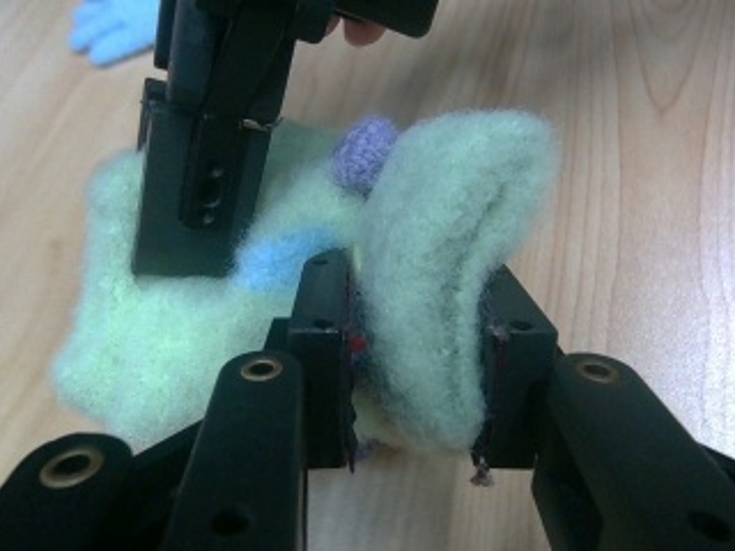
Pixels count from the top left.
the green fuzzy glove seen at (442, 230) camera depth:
8.0 cm
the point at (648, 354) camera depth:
12.7 cm
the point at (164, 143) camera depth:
9.7 cm
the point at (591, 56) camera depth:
17.6 cm
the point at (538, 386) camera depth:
7.5 cm
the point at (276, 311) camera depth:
9.5 cm
